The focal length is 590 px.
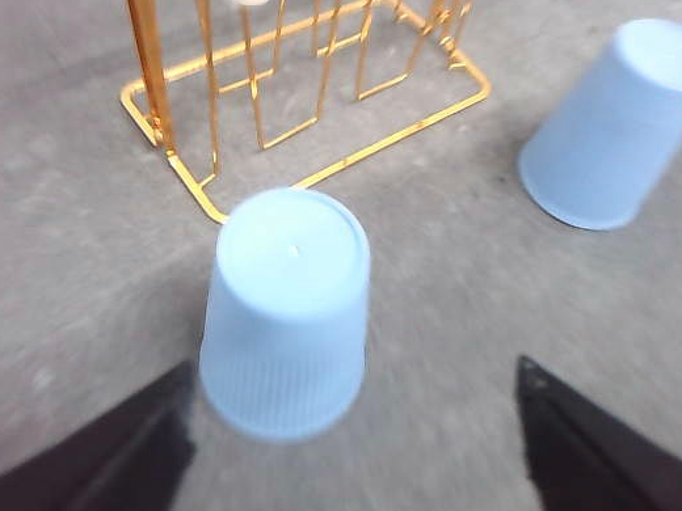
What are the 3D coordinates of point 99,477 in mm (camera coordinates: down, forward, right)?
(30, 84, -33)

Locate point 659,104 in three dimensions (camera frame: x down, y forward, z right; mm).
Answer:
(-79, 306, 166)

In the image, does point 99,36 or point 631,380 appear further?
point 99,36

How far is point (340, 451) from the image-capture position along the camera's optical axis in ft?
0.96

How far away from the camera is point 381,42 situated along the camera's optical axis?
1.486 ft

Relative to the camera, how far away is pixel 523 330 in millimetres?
339

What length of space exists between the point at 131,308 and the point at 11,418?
7.3 cm

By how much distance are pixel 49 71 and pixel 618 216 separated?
0.38 meters

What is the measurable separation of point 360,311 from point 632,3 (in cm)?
44.6

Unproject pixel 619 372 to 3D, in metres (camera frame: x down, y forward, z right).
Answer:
(0.065, 0.332, 0.155)

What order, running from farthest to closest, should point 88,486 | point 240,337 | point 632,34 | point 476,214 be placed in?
point 476,214 → point 632,34 → point 240,337 → point 88,486

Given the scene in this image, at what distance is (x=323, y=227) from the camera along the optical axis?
0.758 feet

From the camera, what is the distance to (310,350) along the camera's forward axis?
0.23 meters

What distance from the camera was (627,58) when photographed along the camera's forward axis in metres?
0.31

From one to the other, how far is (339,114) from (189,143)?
0.10 m

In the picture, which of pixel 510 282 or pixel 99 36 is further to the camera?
pixel 99 36

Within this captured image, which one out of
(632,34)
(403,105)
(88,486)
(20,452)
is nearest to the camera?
(88,486)

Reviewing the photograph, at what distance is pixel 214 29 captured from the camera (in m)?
0.44

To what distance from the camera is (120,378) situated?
301 millimetres

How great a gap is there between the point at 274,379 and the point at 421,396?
0.10m

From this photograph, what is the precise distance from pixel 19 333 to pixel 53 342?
1.8cm

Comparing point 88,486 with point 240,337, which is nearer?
point 88,486

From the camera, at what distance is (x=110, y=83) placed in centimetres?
40.1
